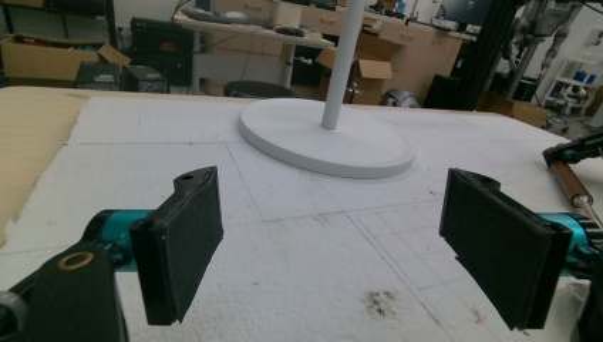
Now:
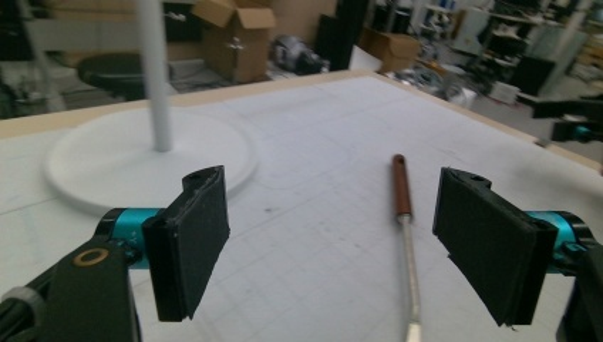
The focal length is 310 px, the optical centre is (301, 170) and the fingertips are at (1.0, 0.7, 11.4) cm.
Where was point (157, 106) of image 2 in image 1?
[332, 93]
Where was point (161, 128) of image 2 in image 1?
[332, 112]
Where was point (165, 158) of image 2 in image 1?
[330, 134]
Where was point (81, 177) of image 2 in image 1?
[268, 130]
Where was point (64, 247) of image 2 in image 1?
[257, 173]
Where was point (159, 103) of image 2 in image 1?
[336, 91]
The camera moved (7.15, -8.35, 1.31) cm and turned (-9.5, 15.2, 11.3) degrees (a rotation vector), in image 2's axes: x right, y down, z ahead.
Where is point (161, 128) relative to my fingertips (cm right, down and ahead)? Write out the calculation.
Match in image 1: (332, 112)
Lens distortion: small
Corrected for the turn = (332, 112) rotated by (9.5, -15.2, -11.3) degrees = (231, 58)
Shift in x = 231 − 161 = 70 px
Pixels from centre = 231 − 301 = -70 px
Depth = (focal length × move right − pixels from centre × move ahead) ÷ shift = (310 × 7.15 − (-70) × 1.31) ÷ 70 = (2216.5 − (-91.7)) ÷ 70 = 2308.2 ÷ 70 = 33.0 cm
Right of the camera = (x − centre x) × depth ÷ focal length = (161 − 301) × 33.0 ÷ 310 = -14.9 cm
Down from the camera = (y − centre y) × depth ÷ focal length = (128 − 170) × 33.0 ÷ 310 = -4.5 cm
Offset = (right, down, depth) − fingertips = (-14.9, -4.5, 33.0) − (1.0, 0.7, 11.4) = (-15.9, -5.2, 21.6) cm
Between the fingers? no
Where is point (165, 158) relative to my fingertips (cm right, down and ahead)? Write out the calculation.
Match in image 1: (330, 134)
Lens distortion: small
Corrected for the turn = (330, 134) rotated by (9.5, -15.2, -11.3) degrees = (234, 83)
Shift in y = 83 − 158 = -75 px
Pixels from centre = 83 − 170 = -87 px
Depth = (focal length × move down − pixels from centre × move ahead) ÷ shift = (310 × (-8.35) − (-87) × 1.31) ÷ (-75) = (-2588.5 − (-113.97)) ÷ (-75) = -2474.53 ÷ (-75) = 33.0 cm
Right of the camera = (x − centre x) × depth ÷ focal length = (165 − 301) × 33.0 ÷ 310 = -14.5 cm
Down from the camera = (y − centre y) × depth ÷ focal length = (158 − 170) × 33.0 ÷ 310 = -1.3 cm
Offset = (right, down, depth) − fingertips = (-14.5, -1.3, 33.0) − (1.0, 0.7, 11.4) = (-15.5, -2.0, 21.6) cm
Between the fingers? no
